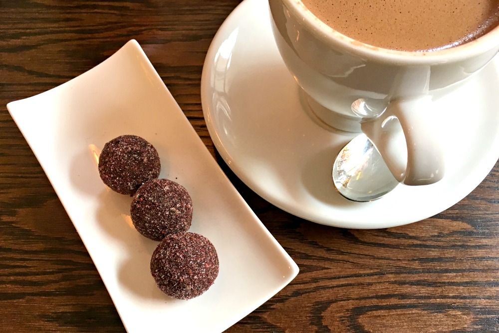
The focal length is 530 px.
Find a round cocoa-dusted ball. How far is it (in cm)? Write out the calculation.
Location: (184, 265)
Opposite edges: (156, 283), (214, 246)
Apparent size = sqrt((214 - 156)^2 + (283 - 246)^2) = 69 px
Actual size: about 2.9 cm
Distance = focal length * actual size / apparent size = 530 * 2.9 / 69 = 22.3 cm
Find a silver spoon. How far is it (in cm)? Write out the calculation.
Location: (362, 171)
Opposite edges: (347, 144), (376, 198)
Apparent size = sqrt((376 - 347)^2 + (198 - 144)^2) = 61 px
Actual size: about 2.8 cm
Distance = focal length * actual size / apparent size = 530 * 2.8 / 61 = 24.3 cm
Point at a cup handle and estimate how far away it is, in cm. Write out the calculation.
Location: (414, 137)
Opposite edges: (391, 100), (426, 184)
Apparent size = sqrt((426 - 391)^2 + (184 - 100)^2) = 91 px
Actual size: about 3.2 cm
Distance = focal length * actual size / apparent size = 530 * 3.2 / 91 = 18.6 cm
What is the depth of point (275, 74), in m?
0.26
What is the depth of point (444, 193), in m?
0.23
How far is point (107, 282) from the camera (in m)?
0.23
